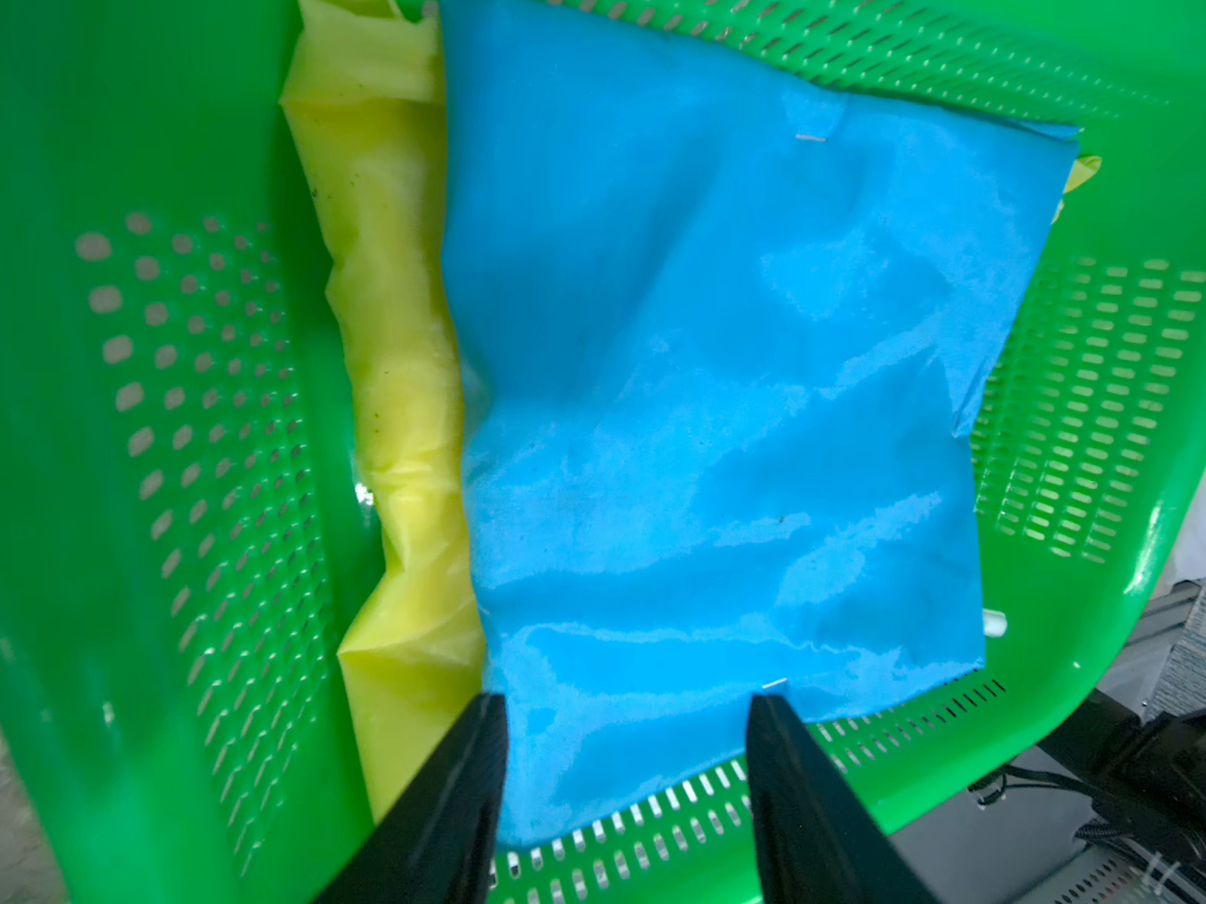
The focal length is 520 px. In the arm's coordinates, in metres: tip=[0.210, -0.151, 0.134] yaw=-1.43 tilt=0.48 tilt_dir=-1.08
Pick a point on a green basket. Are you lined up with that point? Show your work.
Green basket: at (137, 492)
Where the gripper would land: (541, 548)
Error right in the image ≈ -0.075 m
Error up in the image ≈ 0.040 m
Image right, in the arm's axes = (cos(yaw), sin(yaw)) = (cos(-1.43), sin(-1.43)) = (0.140, -0.990)
Image up, in the arm's axes = (-sin(yaw), cos(yaw)) = (0.990, 0.140)
Move = error right × image right + error up × image up = -0.075 × (0.140, -0.990) + 0.040 × (0.990, 0.140) = (0.029, 0.080) m
Target = tip + move = (0.210, -0.151) + (0.029, 0.080) = (0.239, -0.071) m
Distance to move = √(0.029² + 0.080²) = 0.085 m
Lined up (within 0.02 m)? 0.085 ≥ 0.02, so no
